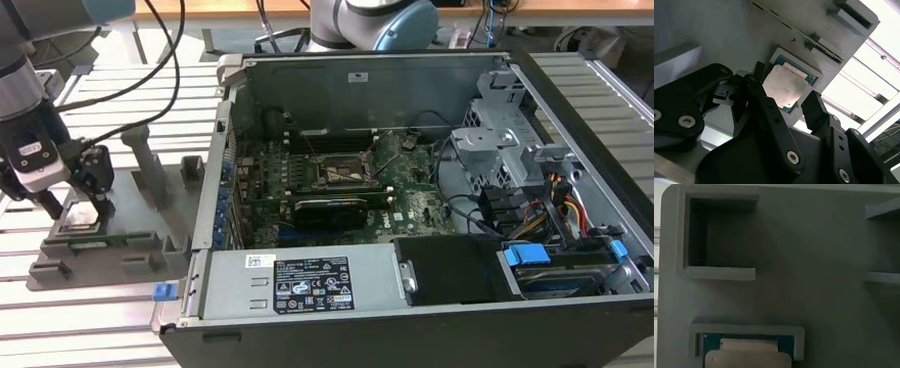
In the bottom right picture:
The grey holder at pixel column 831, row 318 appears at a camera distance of 18.3 centimeters.
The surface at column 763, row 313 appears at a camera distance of 17.7 centimeters.
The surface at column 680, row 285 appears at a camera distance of 17.0 centimeters.
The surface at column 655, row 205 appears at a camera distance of 17.1 centimeters.
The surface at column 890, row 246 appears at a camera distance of 18.5 centimeters.
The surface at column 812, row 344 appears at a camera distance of 18.2 centimeters.
